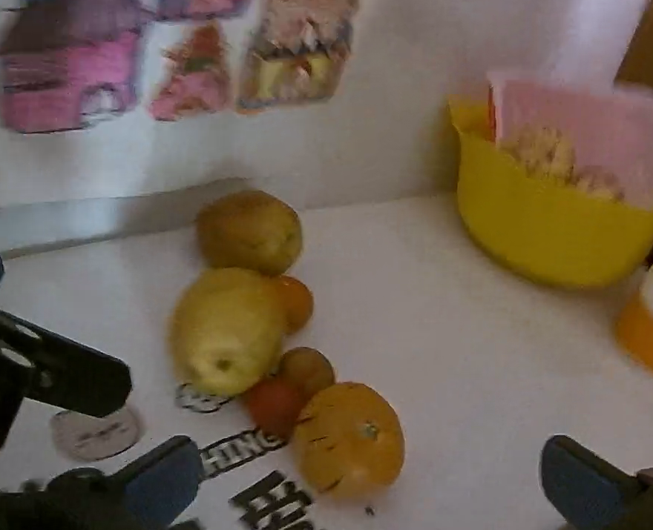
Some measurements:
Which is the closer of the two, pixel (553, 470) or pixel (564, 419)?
pixel (553, 470)
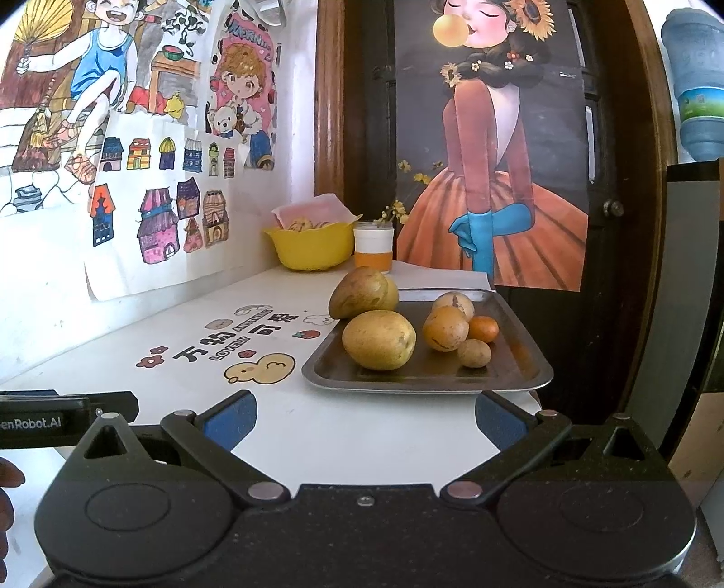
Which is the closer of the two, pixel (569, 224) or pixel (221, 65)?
pixel (221, 65)
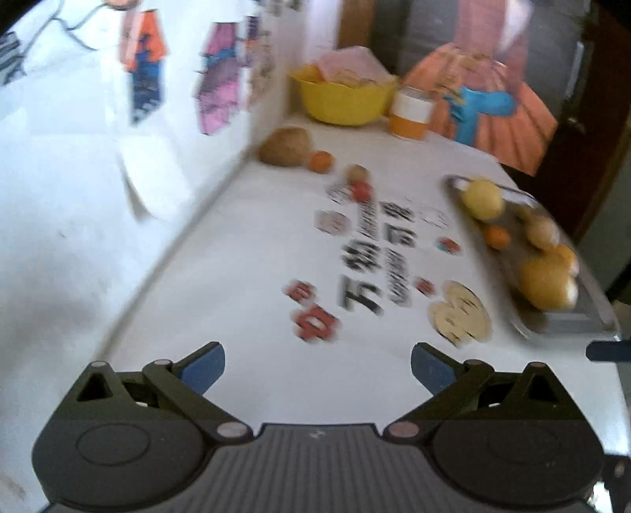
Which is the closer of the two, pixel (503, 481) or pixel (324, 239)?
pixel (503, 481)
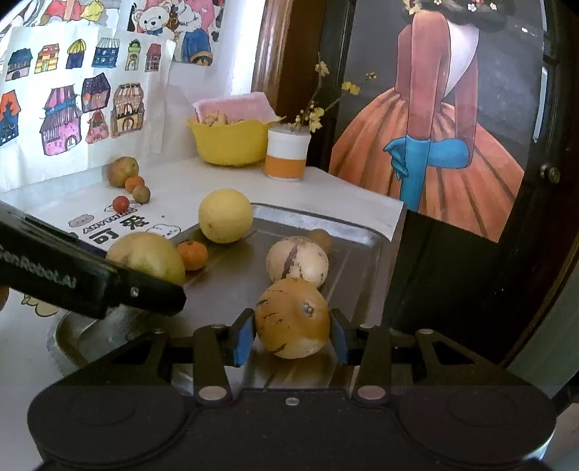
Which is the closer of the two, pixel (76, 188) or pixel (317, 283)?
pixel (317, 283)
